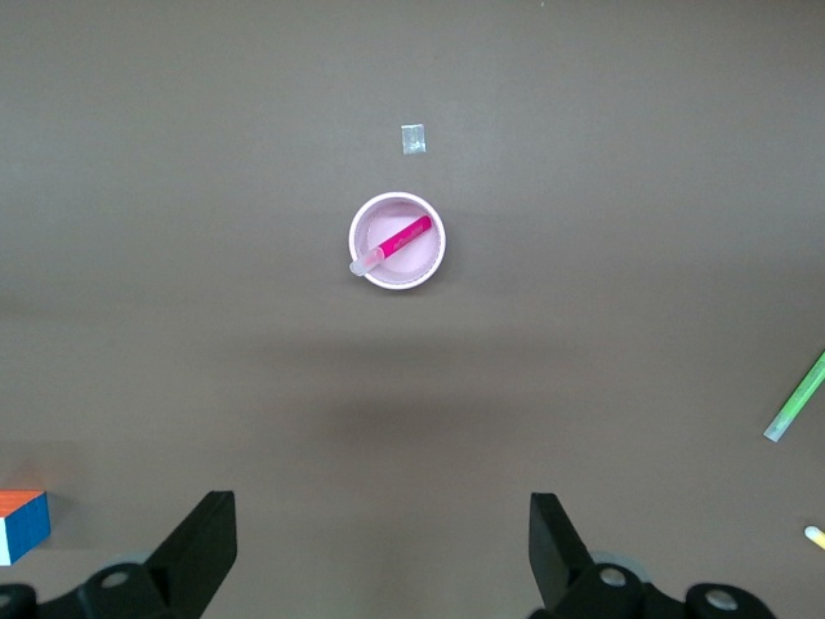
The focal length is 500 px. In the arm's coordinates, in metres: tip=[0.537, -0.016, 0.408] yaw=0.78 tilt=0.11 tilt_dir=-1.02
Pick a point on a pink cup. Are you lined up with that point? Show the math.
Pink cup: pixel (419, 267)
Spot straight below the gripper: (416, 301)
Offset right in the image ≈ 0.005 m
Offset up in the image ≈ 0.040 m
Image right, in the arm's axes = (cos(yaw), sin(yaw)) = (cos(0.78), sin(0.78)) = (0.711, 0.703)
Image up, in the arm's axes = (-sin(yaw), cos(yaw)) = (-0.703, 0.711)
Move = offset right × image right + offset up × image up = 0.005 × (0.711, 0.703) + 0.040 × (-0.703, 0.711) = (-0.025, 0.032) m
Goal = tip + move = (0.537, -0.016) + (-0.025, 0.032) = (0.512, 0.016) m
Distance to move = √((-0.025)² + 0.032²) = 0.041 m
Lined up (within 0.02 m)? 0.041 ≥ 0.02, so no
